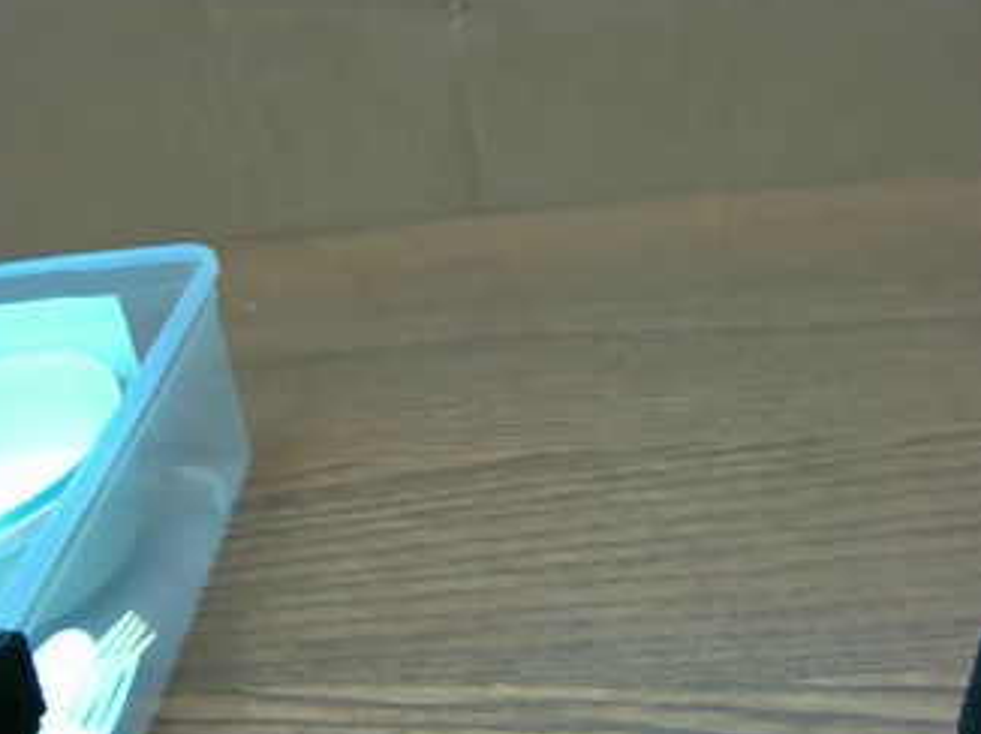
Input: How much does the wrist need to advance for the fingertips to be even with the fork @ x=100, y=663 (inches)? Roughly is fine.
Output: Approximately 6 inches.
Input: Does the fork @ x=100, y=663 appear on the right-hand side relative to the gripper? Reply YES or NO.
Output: NO.
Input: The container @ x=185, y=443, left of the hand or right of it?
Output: Left.
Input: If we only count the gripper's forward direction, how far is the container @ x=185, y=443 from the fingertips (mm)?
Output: Approximately 228 millimeters.
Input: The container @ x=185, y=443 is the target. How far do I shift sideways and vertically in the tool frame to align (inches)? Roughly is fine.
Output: 4 inches to the left, 4 inches down.
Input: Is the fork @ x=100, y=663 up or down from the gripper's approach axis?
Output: Down.
